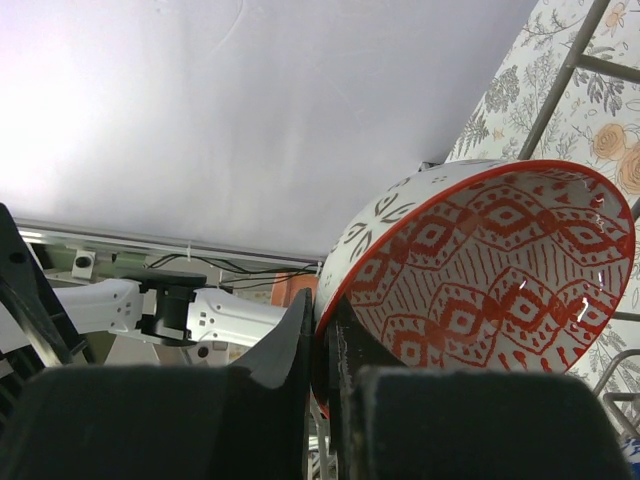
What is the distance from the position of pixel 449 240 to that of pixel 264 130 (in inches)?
18.84

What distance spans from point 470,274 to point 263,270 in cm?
65.6

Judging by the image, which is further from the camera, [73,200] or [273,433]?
[73,200]

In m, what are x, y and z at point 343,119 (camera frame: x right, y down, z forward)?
(0.029, -0.184, 0.575)

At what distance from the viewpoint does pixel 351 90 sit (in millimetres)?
541

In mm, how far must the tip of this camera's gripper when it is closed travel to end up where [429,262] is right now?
51

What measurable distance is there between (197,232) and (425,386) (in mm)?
768

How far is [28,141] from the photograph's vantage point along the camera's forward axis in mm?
602

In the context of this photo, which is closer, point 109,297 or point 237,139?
point 109,297

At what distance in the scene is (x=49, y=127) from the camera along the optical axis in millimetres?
584

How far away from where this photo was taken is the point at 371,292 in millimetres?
159

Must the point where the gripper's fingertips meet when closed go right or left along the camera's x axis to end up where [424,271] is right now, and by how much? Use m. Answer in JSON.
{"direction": "right", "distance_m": 0.044}

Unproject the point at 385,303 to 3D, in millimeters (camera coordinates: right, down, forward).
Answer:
(26, 25, 165)

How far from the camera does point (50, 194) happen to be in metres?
0.68

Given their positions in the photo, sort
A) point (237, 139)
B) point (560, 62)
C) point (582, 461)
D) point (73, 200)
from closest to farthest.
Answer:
point (582, 461)
point (560, 62)
point (237, 139)
point (73, 200)

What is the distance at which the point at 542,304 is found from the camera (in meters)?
0.17

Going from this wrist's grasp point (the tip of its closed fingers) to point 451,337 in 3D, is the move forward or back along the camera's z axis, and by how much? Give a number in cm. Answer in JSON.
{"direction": "forward", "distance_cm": 2.6}

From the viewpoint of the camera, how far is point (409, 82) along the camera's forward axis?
0.53m

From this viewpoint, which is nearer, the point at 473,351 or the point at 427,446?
the point at 427,446

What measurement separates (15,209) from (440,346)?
824mm

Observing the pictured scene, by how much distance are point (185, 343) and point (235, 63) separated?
1.206ft

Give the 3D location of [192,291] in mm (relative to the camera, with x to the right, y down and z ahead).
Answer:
(-165, 59, 492)

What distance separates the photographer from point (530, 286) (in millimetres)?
168

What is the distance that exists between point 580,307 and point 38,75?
0.67 metres

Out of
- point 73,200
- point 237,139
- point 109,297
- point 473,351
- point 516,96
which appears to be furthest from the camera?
point 73,200

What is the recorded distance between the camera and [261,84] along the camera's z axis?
21.06 inches

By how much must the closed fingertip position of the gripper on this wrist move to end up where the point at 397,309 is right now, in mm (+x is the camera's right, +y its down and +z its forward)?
(32, 9, 19)
